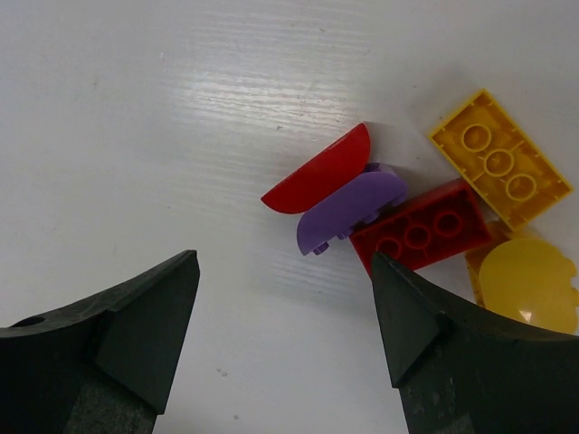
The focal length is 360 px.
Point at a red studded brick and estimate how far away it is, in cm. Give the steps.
Location: (421, 233)
Endpoints: (360, 260), (478, 207)
Apparent size = √((478 − 360)² + (260 − 207)²) = 129 px
Actual size ≈ 6.3 cm
Depth = focal length × actual size ÷ apparent size = 360 × 6.3 ÷ 129 = 17.6 cm
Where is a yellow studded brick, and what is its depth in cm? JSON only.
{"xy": [498, 159], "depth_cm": 16.6}
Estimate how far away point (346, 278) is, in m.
0.22
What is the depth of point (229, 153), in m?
0.21
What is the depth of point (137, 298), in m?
0.10
